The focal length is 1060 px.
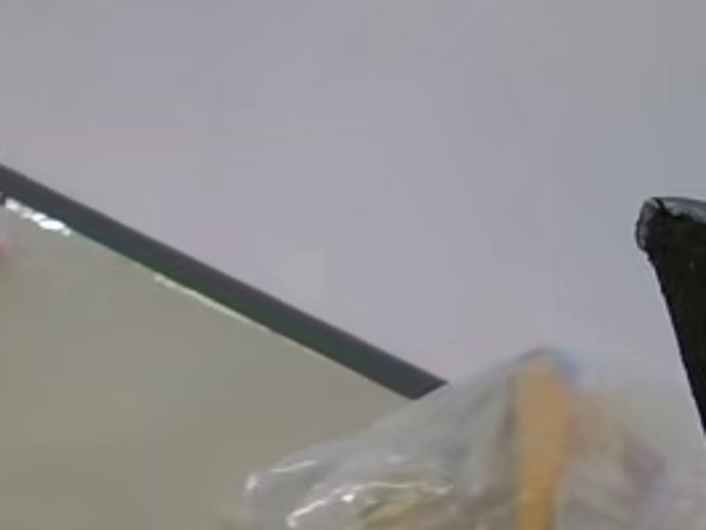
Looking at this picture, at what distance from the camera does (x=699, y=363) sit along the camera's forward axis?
0.099 metres

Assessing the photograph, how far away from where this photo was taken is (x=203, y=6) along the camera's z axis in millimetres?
791

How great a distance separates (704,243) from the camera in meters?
0.098

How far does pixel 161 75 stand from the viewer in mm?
806

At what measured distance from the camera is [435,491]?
17.09 inches
